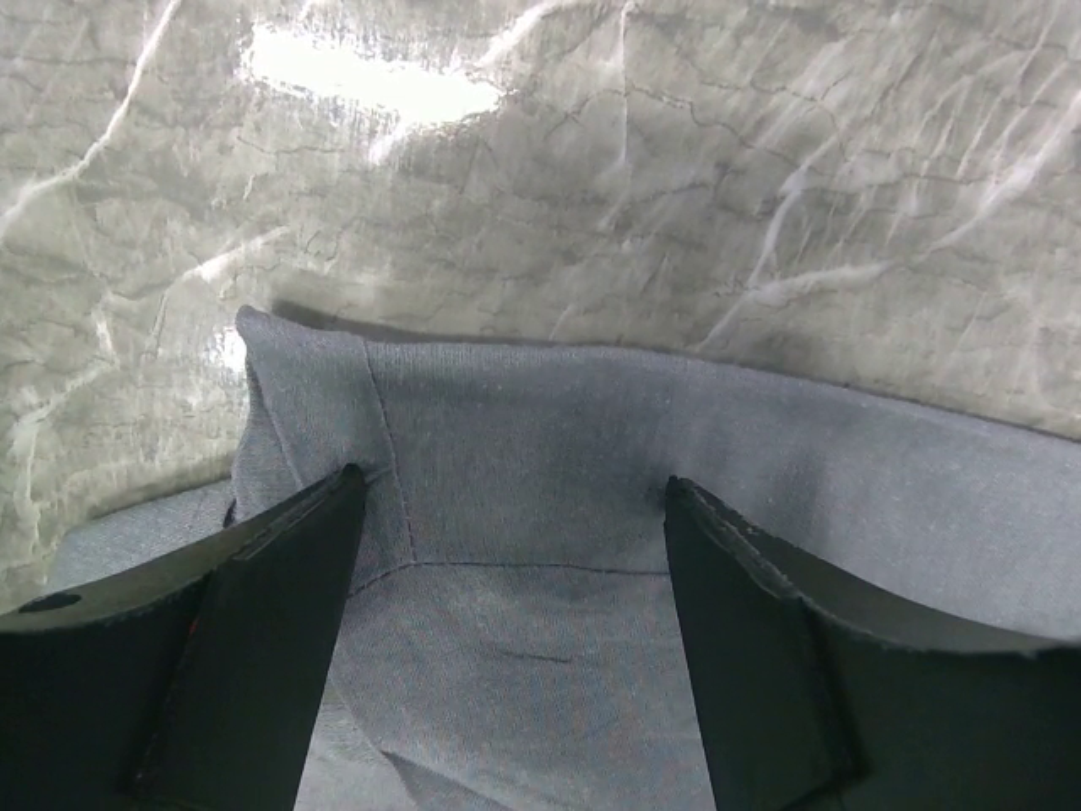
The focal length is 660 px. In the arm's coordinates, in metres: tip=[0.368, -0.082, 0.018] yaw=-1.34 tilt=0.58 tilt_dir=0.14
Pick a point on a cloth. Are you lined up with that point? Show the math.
Cloth: at (509, 674)
Where the gripper would land: (511, 482)
Offset right in the image ≈ 0.000 m
Offset up in the image ≈ -0.054 m
Image right, in the arm's axes = (cos(yaw), sin(yaw)) = (cos(-1.34), sin(-1.34)) = (0.229, -0.973)
Image up, in the arm's axes = (-sin(yaw), cos(yaw)) = (0.973, 0.229)
Move = offset right × image right + offset up × image up = 0.000 × (0.229, -0.973) + (-0.054) × (0.973, 0.229) = (-0.053, -0.012) m
Goal = tip + move = (0.368, -0.082) + (-0.053, -0.012) = (0.315, -0.094) m
Distance to move = √((-0.053)² + (-0.012)²) = 0.054 m
Lined up (within 0.02 m)? 0.054 ≥ 0.02, so no
